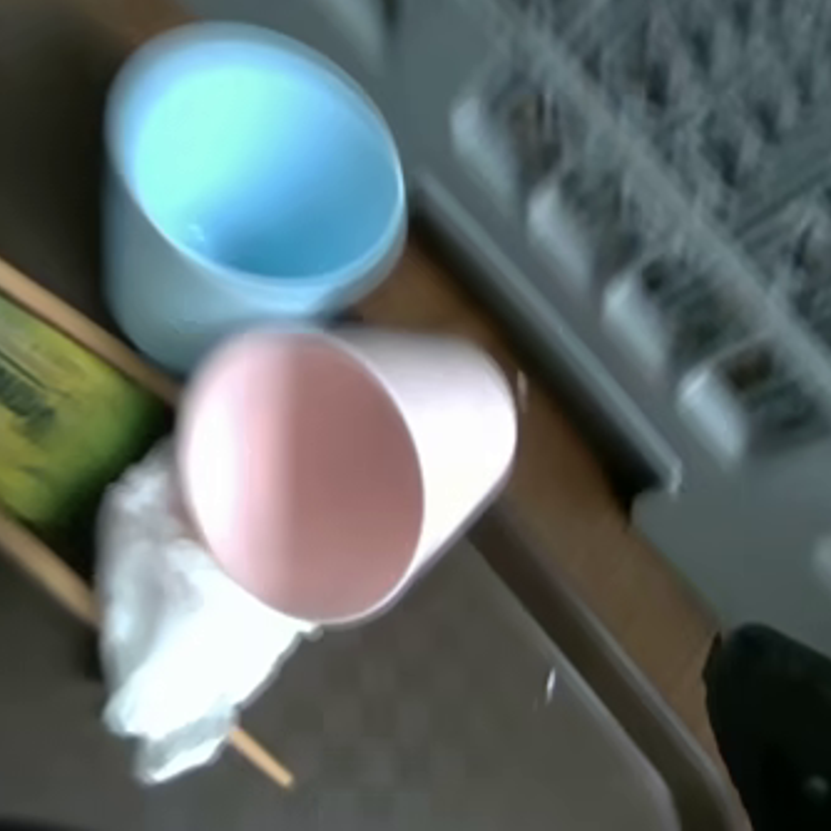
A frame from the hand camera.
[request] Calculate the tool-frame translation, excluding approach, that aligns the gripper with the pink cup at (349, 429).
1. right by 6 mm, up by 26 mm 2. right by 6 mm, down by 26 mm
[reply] 2. right by 6 mm, down by 26 mm
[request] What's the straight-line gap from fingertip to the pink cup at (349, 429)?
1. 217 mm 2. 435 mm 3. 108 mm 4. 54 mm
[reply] 3. 108 mm
